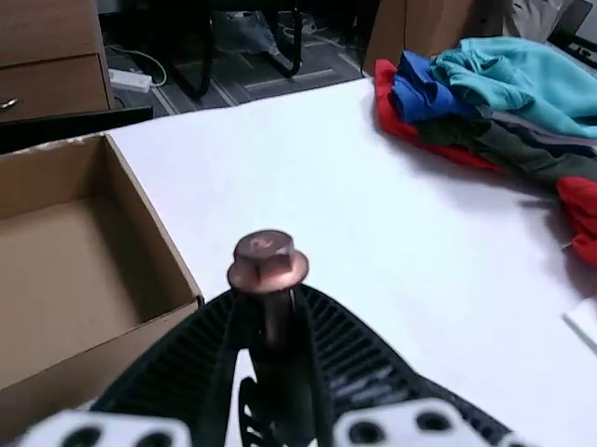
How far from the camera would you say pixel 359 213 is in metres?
0.365

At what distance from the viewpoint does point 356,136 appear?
0.445 meters

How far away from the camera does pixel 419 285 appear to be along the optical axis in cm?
31.9

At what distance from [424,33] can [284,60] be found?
0.680m

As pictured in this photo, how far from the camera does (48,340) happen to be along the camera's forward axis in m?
0.256

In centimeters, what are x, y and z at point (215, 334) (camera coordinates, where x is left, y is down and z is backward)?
(2.1, 2.8, -10.6)

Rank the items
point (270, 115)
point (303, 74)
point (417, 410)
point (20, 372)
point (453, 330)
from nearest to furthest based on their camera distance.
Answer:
point (417, 410), point (20, 372), point (453, 330), point (270, 115), point (303, 74)

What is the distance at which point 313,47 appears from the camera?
2.184 m

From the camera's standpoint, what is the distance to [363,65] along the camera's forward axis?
2.103 m

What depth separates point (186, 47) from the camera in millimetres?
1980

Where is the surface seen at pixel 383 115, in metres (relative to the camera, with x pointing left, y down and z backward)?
(-0.089, -0.115, -0.446)

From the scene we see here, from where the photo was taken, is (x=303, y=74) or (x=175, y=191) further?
(x=303, y=74)

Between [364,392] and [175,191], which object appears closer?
[364,392]

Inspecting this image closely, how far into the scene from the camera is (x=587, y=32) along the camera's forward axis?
2063 millimetres

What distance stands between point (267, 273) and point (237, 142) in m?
0.318

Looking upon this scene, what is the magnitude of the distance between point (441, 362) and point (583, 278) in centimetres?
16.2

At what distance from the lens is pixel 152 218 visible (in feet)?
0.860

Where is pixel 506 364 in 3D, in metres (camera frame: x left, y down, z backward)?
(-0.139, 0.095, -0.283)

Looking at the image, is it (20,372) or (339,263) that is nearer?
(20,372)

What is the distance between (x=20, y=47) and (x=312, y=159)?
2.995ft

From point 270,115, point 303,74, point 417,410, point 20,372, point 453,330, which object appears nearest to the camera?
point 417,410

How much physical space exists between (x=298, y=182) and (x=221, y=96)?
1496 millimetres

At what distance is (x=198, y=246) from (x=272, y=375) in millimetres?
206
